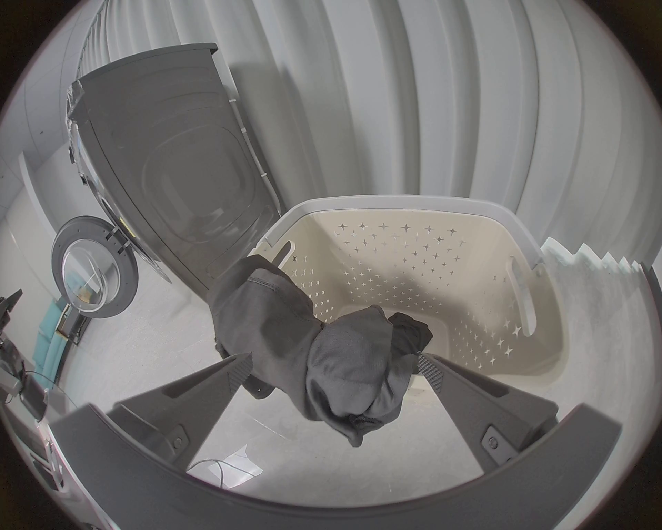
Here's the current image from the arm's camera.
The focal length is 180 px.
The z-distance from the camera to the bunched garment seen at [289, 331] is 16.0 centimeters.
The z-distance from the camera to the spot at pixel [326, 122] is 47.6 centimeters.
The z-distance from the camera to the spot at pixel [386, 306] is 51.1 centimeters.
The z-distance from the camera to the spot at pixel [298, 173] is 65.8 centimeters.
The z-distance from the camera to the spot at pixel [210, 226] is 39.4 centimeters.
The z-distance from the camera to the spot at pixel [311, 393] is 14.2 centimeters.
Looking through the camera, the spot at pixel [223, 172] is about 39.9 centimeters away.
